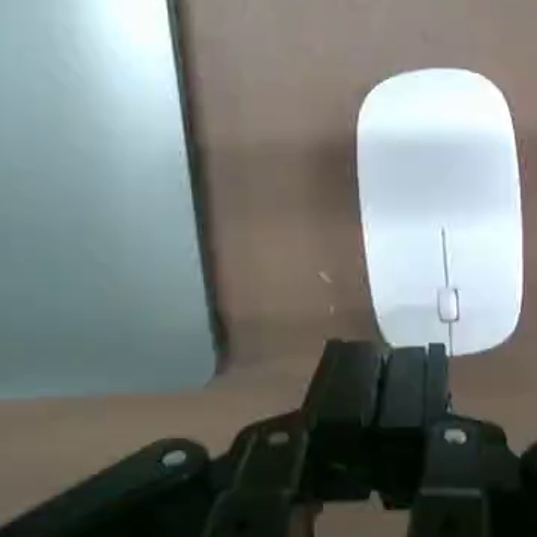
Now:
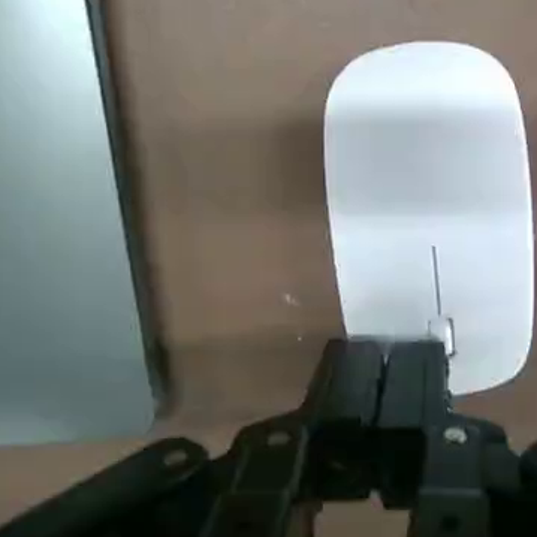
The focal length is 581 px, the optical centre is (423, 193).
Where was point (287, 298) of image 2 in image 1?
[323, 276]
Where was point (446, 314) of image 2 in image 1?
[452, 286]
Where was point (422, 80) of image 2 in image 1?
[435, 102]
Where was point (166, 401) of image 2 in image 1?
[222, 362]
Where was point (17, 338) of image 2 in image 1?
[106, 306]
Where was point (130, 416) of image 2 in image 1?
[194, 372]
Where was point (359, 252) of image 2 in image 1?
[383, 240]
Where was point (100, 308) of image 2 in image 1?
[173, 283]
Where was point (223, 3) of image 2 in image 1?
[276, 39]
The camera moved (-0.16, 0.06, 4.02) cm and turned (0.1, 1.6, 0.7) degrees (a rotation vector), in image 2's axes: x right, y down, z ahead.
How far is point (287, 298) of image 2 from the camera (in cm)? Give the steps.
Same point in image 1: (323, 276)
Lens distortion: small
With the camera's turn undone = (323, 276) rotated by (-0.1, -1.6, -0.7) degrees = (307, 279)
Parallax in x = 307 - 287 = 20 px
Pixels from centre = 307 - 423 = -116 px
Depth = (focal length × move right - pixels from centre × move ahead) / parallax = (581 × (-0.16) - (-116) × 4.02) / 20 = (-92.96 - (-466.32)) / 20 = 373.36 / 20 = 18.7 cm
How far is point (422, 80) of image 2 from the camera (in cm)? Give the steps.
Same point in image 1: (435, 102)
Lens distortion: small
With the camera's turn undone = (435, 102) rotated by (-0.1, -1.6, -0.7) degrees = (418, 103)
Parallax in y = 103 - 80 = 23 px
Pixels from centre = 103 - 193 = -90 px
Depth = (focal length × move down - pixels from centre × move ahead) / parallax = (581 × 0.06 - (-90) × 4.02) / 23 = (34.86 - (-361.8)) / 23 = 396.66 / 23 = 17.2 cm
